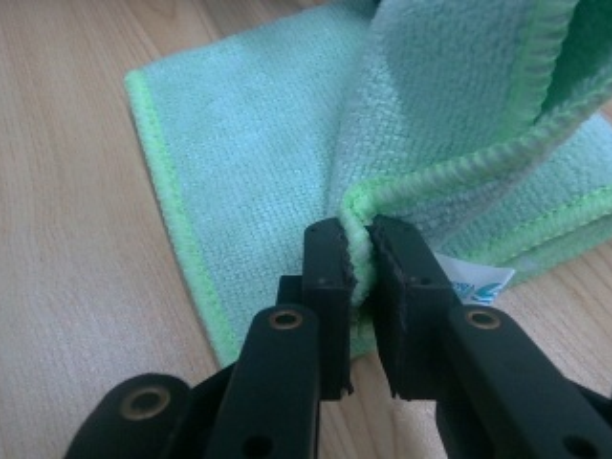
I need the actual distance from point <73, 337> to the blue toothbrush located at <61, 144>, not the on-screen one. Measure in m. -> blue toothbrush not visible
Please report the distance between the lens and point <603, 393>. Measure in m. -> 0.103
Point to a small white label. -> <475, 280>
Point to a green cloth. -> <299, 144>
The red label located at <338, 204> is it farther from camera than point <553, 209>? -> not in view
